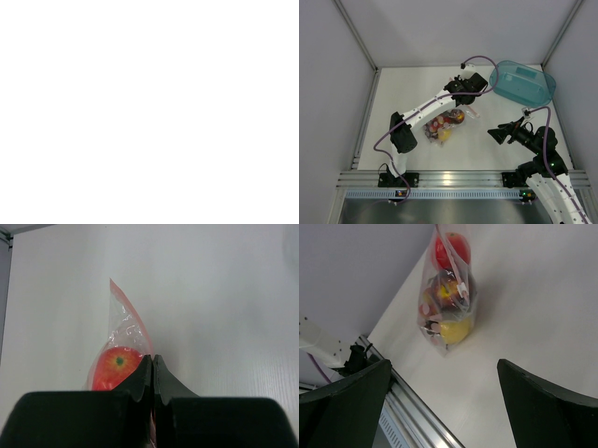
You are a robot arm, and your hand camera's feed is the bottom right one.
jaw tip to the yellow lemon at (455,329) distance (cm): 23.7
